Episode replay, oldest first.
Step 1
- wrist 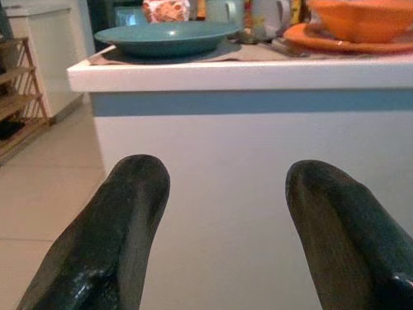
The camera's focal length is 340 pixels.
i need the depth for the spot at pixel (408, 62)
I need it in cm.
42.0 centimetres.
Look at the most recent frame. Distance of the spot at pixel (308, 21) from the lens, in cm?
73.0 centimetres.
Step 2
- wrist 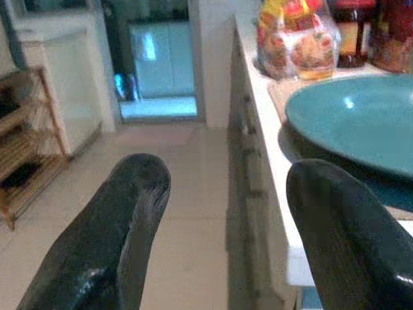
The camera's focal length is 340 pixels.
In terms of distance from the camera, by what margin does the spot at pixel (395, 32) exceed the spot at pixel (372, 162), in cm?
27.8 centimetres.
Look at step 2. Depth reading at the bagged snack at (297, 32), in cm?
49.2 centimetres.
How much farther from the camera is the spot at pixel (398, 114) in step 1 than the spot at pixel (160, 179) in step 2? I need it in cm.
37.5 centimetres.
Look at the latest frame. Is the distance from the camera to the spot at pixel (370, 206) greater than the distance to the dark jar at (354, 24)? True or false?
False.
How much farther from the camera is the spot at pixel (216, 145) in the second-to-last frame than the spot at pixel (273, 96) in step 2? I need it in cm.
7.7 centimetres.
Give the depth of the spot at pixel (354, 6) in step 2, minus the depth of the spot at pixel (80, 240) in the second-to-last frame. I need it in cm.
45.5 centimetres.
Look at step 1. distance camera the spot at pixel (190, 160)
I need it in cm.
52.9 centimetres.
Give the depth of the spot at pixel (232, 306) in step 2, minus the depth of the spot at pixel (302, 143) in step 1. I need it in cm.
52.3 centimetres.
